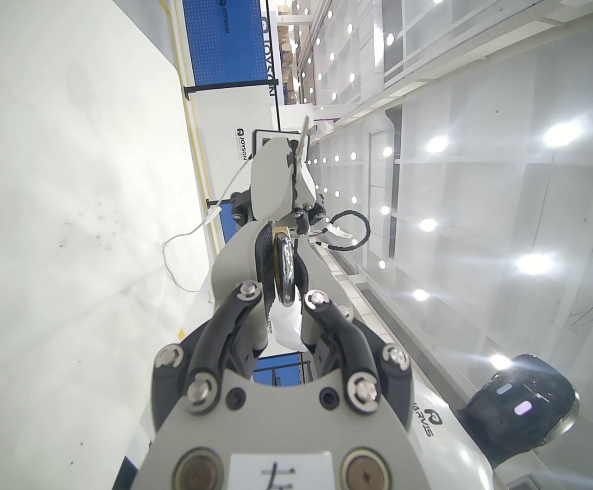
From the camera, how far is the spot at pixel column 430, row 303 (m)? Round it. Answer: ~5.4 metres
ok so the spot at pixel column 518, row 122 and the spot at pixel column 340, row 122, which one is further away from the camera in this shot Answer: The spot at pixel column 340, row 122
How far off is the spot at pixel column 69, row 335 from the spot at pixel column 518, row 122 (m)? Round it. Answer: ~5.4 metres
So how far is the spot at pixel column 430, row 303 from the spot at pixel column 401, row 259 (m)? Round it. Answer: ~1.3 metres
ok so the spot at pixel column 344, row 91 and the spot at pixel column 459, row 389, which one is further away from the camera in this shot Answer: The spot at pixel column 344, row 91
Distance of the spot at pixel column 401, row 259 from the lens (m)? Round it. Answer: ~5.9 metres
